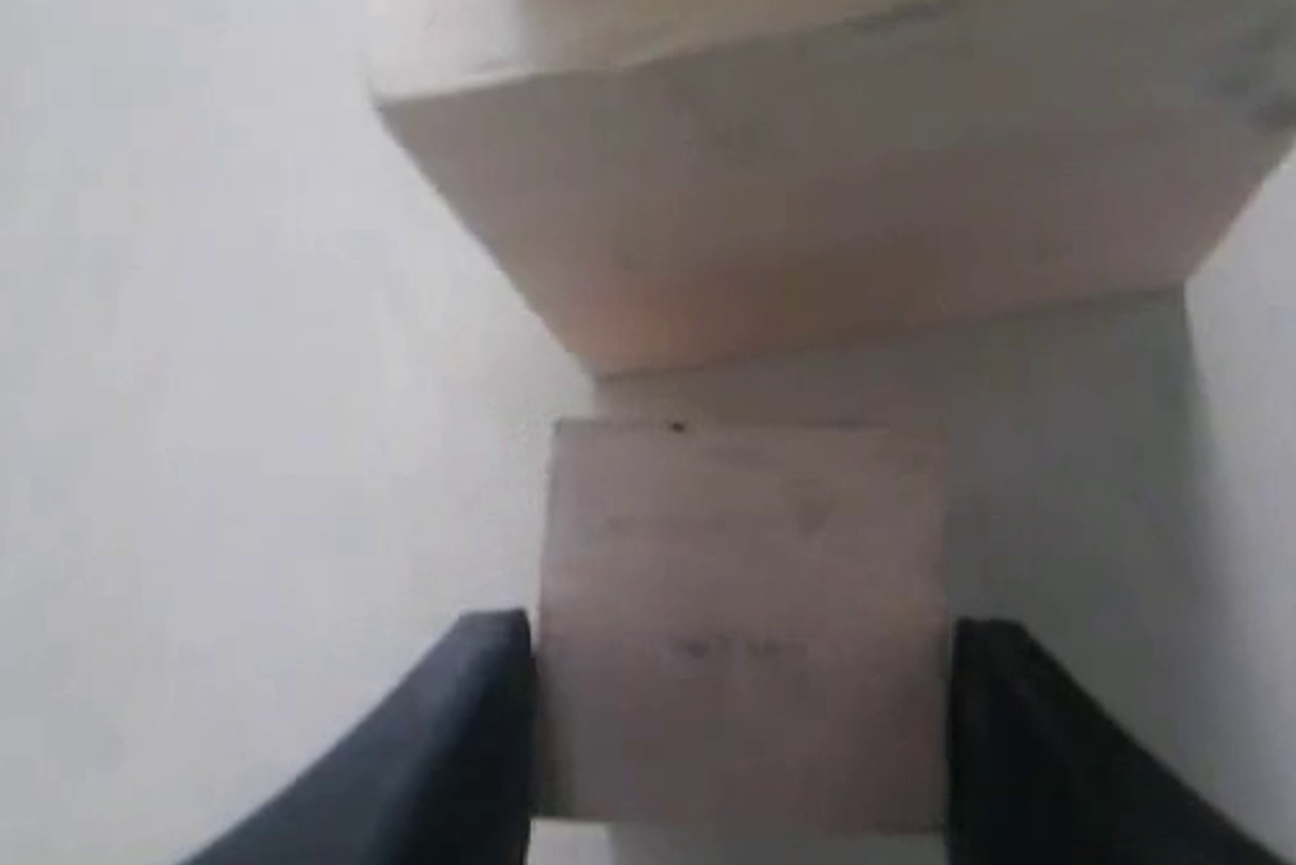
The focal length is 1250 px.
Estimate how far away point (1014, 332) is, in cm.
16.4
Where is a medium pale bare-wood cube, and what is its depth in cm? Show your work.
Position in the image: (748, 613)
Edges: (539, 623), (947, 631)
Apparent size = sqrt((947 - 539)^2 + (631 - 623)^2) = 408 px
Actual size: about 3.8 cm
Depth = focal length * actual size / apparent size = 1250 * 3.8 / 408 = 11.6 cm
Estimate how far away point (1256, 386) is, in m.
0.160
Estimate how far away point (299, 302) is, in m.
0.176
